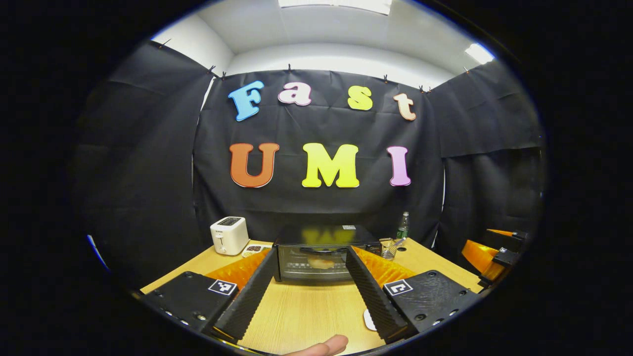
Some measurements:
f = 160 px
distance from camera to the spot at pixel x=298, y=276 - 421 mm
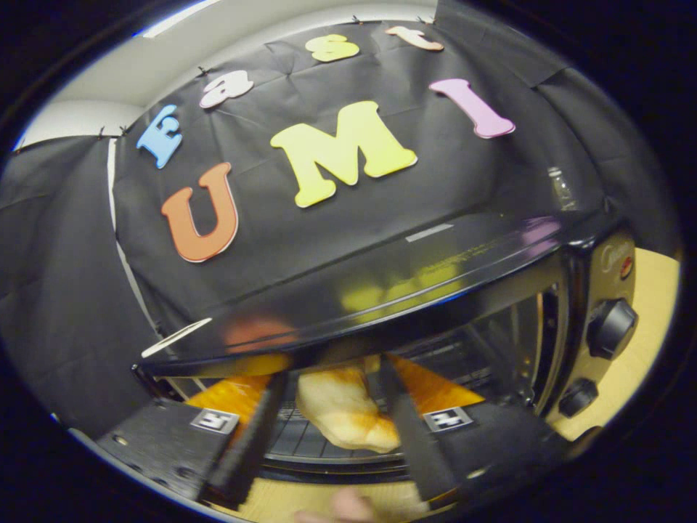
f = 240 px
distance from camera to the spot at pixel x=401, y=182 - 573 mm
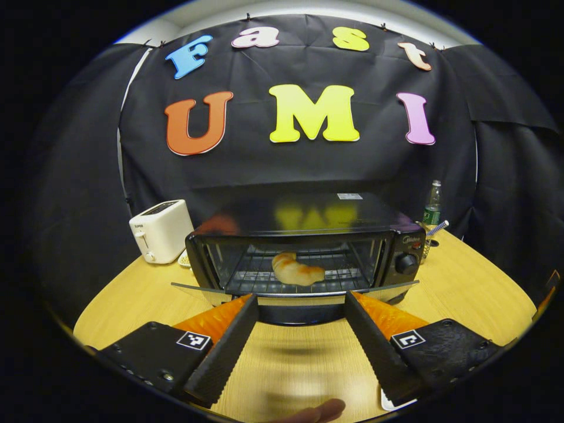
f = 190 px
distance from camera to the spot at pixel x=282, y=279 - 284 mm
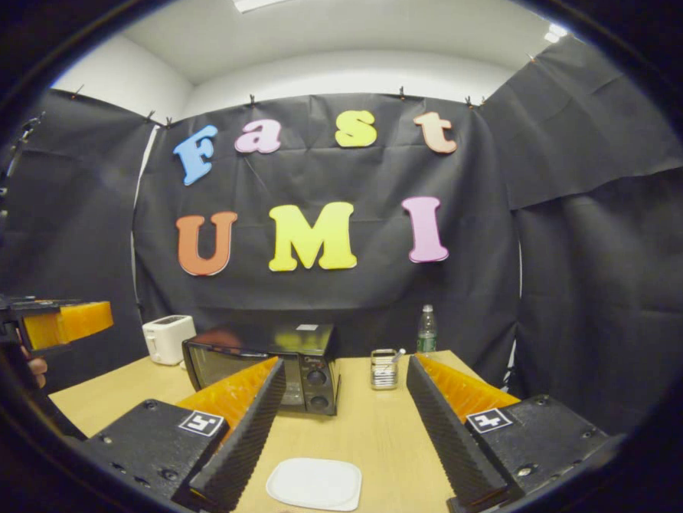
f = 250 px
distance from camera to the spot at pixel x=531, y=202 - 787 mm
